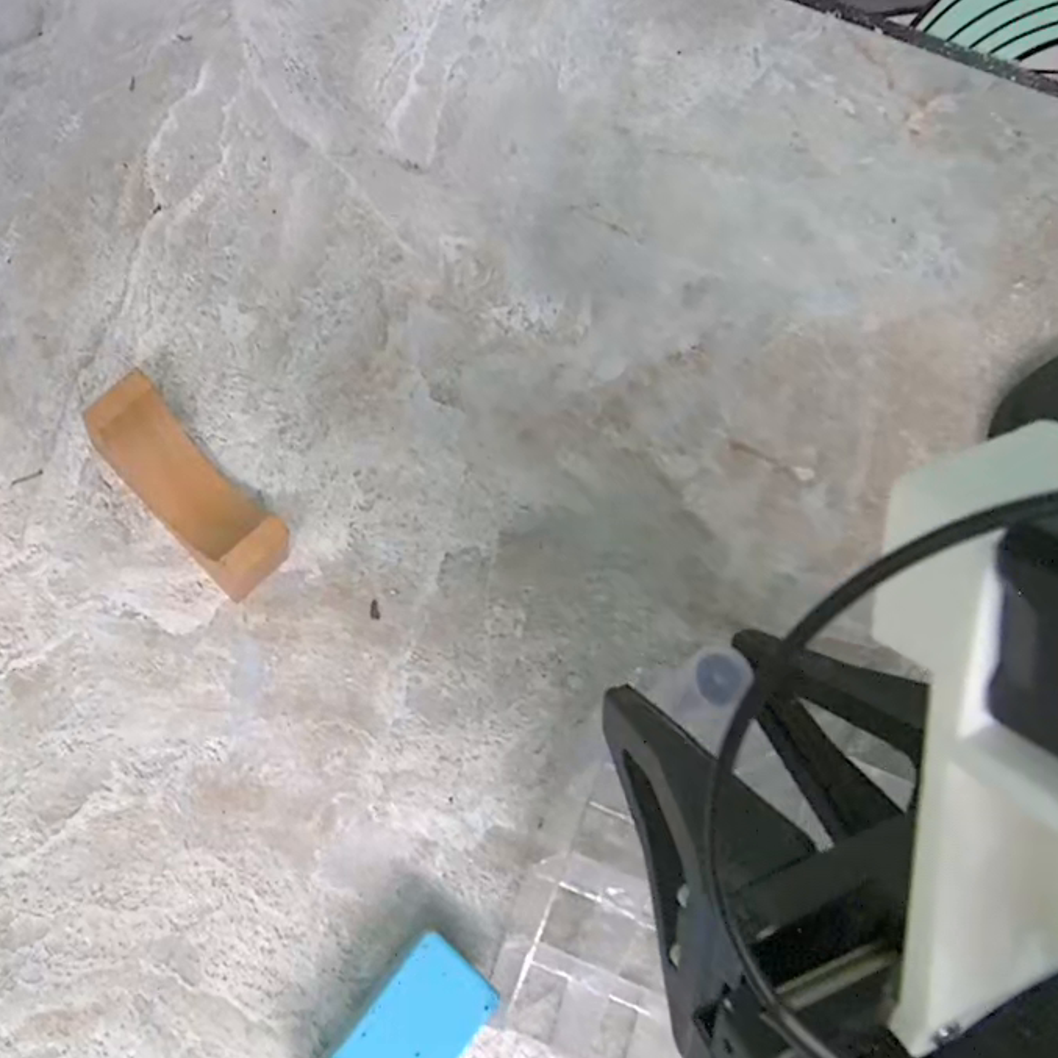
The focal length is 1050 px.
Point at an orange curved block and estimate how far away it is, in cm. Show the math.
Pixel: (207, 513)
Edges: (105, 395), (270, 574)
Size in the image = √((270 − 105)² + (574 − 395)²) = 243 px
True size ≈ 7.9 cm
Depth = focal length × true size / size in the image = 1050 × 7.9 / 243 = 34.1 cm
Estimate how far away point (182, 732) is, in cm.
34.5
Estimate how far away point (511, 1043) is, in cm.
32.8
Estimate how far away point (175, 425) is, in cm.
35.6
